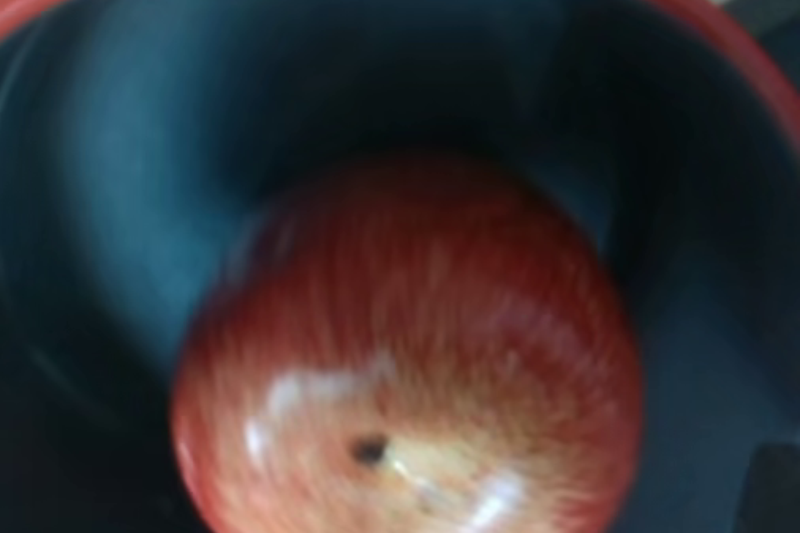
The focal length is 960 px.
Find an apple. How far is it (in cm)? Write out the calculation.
Pixel: (408, 404)
Edge pixels: (227, 267), (610, 522)
Size in the image = sqrt((610 - 227)^2 + (522 - 267)^2) = 460 px
Actual size ≈ 7.5 cm
Distance from the camera = focal length * actual size / size in the image = 960 * 7.5 / 460 = 15.7 cm
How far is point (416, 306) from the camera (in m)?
0.144
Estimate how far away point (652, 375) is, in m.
0.179
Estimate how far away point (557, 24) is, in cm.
18.0
